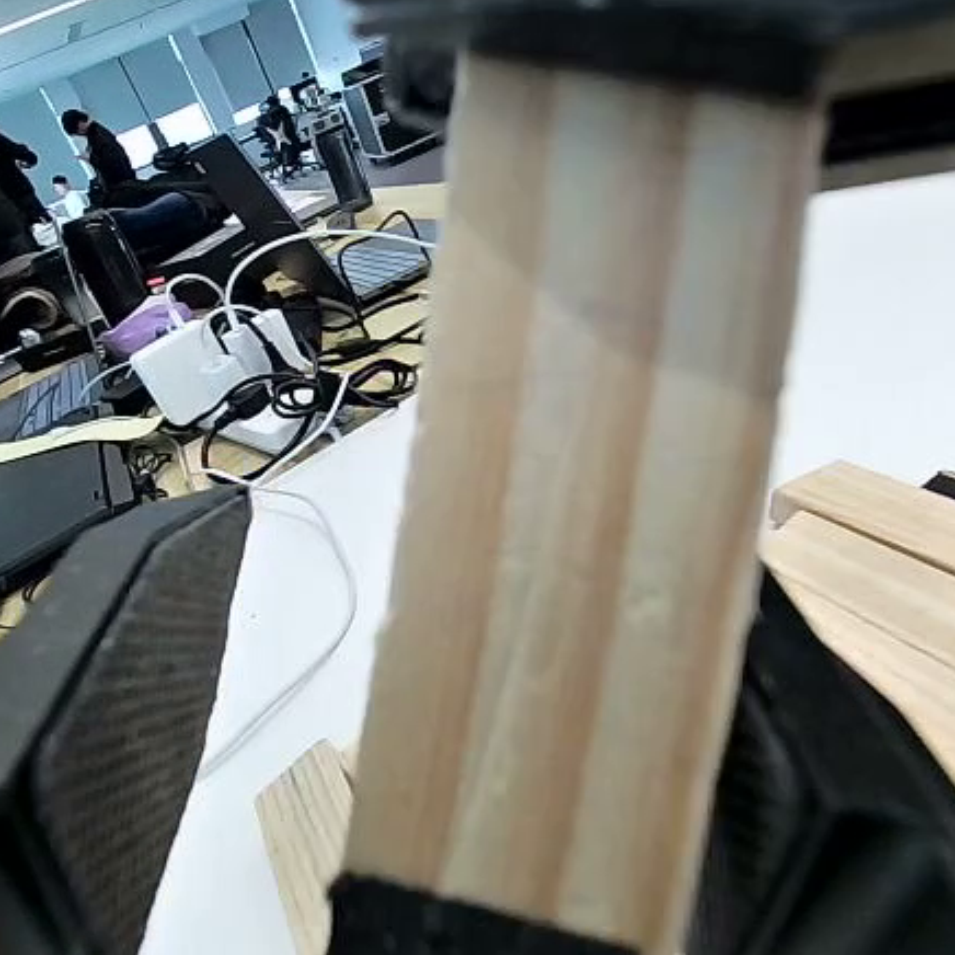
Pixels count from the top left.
Find the true width of the wooden leg at column 557, row 673. I'd put it at 2.8 cm.
What's the end-to-end length of the wooden leg at column 557, row 673? My estimate is 6.5 cm.
I'd like the distance from the camera to the wooden leg at column 557, row 673. I'd estimate 5.3 cm.
